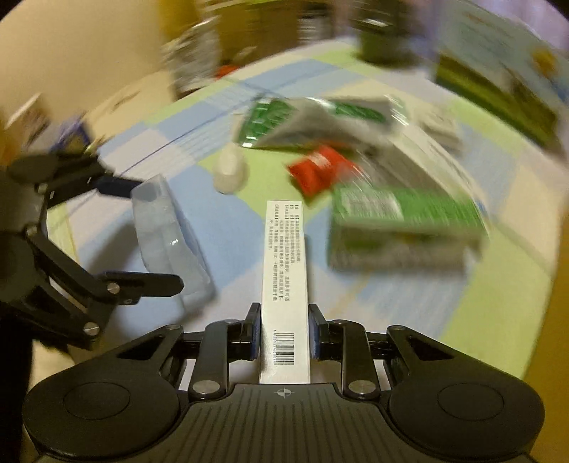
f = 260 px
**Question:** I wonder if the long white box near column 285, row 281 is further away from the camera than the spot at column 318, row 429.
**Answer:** Yep.

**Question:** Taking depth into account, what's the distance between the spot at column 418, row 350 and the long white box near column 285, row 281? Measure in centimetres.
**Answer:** 7.4 centimetres.

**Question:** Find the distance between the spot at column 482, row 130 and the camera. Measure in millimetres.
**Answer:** 297 millimetres.

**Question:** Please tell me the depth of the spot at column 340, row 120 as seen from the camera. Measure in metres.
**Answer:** 0.241 metres.

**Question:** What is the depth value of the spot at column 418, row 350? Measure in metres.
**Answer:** 0.074 metres.

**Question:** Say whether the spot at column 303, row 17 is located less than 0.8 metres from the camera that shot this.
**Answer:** Nope.

